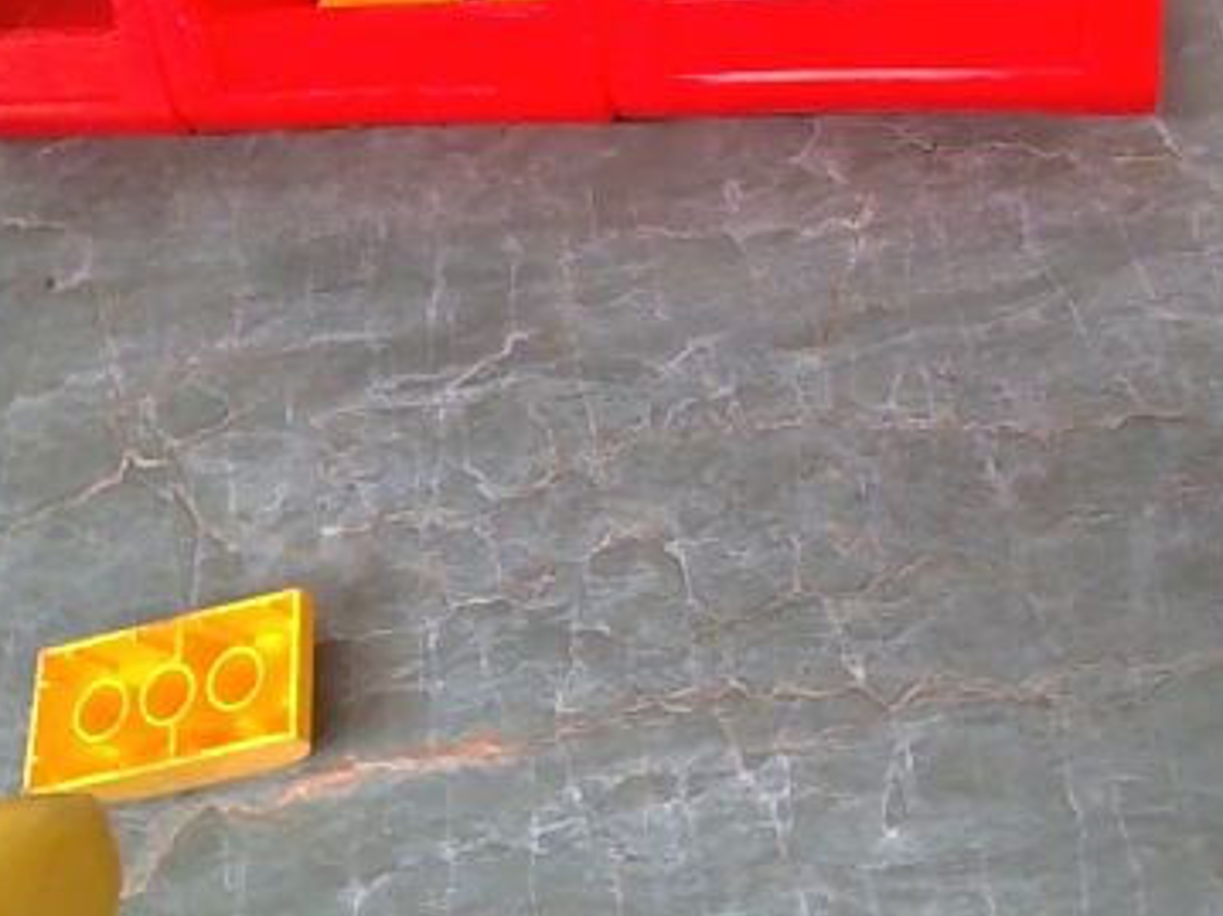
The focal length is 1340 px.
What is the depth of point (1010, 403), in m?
0.280
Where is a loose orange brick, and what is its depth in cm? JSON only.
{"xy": [172, 689], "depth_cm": 27.8}
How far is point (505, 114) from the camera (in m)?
0.316
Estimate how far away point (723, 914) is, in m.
0.250
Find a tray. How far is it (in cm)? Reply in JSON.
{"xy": [638, 52], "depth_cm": 29.6}
